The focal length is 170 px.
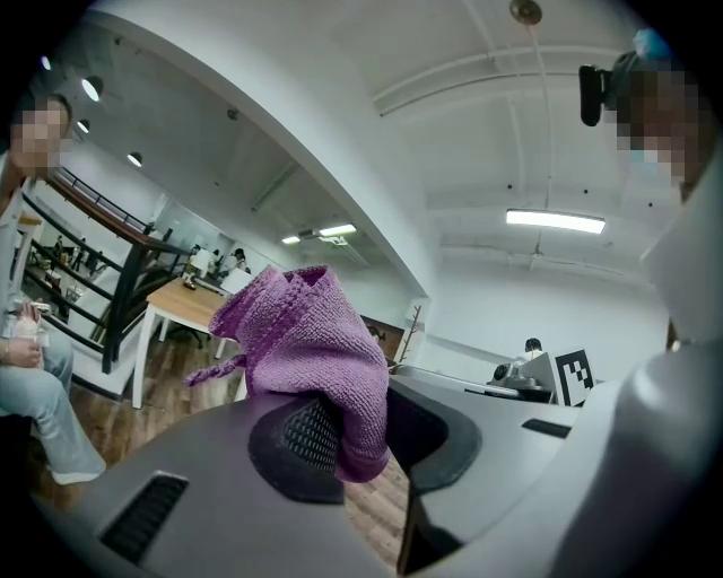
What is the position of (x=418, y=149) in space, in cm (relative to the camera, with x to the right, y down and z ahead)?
(81.2, -198.9, 191.8)

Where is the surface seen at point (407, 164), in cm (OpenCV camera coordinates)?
(67.5, -184.1, 209.0)

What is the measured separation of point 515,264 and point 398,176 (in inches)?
106.16

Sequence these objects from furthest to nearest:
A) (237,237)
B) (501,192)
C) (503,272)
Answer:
(237,237)
(503,272)
(501,192)

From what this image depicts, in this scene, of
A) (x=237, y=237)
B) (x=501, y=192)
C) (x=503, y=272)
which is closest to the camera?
(x=501, y=192)

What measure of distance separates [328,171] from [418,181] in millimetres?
1752

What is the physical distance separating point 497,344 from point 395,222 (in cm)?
258.5

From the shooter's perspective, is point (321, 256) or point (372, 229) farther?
point (321, 256)

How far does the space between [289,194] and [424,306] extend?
14.553 feet

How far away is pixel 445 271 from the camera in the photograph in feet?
11.063

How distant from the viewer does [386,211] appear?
1928mm

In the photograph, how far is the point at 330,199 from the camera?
3.755m

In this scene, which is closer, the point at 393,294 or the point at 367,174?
the point at 367,174

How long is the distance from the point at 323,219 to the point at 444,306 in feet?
13.039

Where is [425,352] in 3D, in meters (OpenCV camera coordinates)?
(1.238, 1.182, 3.042)

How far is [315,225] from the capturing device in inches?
206.69

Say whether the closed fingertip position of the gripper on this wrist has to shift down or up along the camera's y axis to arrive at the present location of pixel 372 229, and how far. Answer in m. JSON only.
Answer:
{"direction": "up", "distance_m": 0.776}

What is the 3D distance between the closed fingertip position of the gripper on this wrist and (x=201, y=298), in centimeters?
174.9

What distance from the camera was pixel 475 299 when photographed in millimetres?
2839

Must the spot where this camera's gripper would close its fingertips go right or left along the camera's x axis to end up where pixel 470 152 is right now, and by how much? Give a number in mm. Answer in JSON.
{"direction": "right", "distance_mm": 1411}

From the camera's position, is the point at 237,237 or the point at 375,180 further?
the point at 237,237

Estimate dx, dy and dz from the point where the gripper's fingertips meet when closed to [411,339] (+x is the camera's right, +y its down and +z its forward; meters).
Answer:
(1.001, 0.898, 3.107)

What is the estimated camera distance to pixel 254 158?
10.449 feet

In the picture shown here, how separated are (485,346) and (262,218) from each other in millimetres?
8185

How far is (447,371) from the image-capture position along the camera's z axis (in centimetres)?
267.7

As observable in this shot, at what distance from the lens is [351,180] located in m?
1.485

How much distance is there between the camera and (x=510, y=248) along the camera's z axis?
8.127 ft
